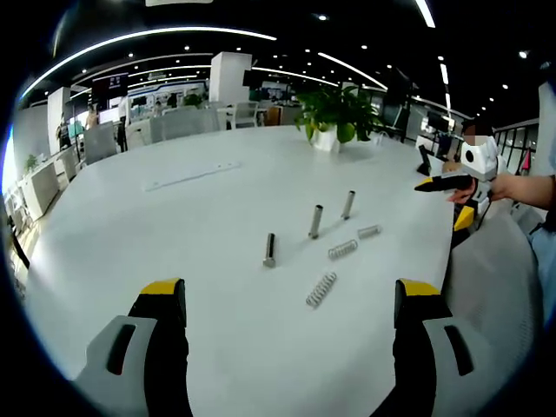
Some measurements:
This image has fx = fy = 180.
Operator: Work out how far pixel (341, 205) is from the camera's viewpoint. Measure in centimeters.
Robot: Approx. 39.1 cm
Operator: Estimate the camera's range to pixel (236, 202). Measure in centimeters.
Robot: Approx. 36.8 cm
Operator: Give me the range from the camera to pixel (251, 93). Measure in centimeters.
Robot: Approx. 343.6 cm
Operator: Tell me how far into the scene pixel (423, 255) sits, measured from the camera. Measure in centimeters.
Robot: Approx. 26.0 cm
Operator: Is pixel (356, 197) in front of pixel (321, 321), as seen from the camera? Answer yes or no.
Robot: No
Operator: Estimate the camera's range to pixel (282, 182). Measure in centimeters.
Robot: Approx. 46.6 cm
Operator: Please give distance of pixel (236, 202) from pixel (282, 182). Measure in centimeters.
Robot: Approx. 14.5 cm
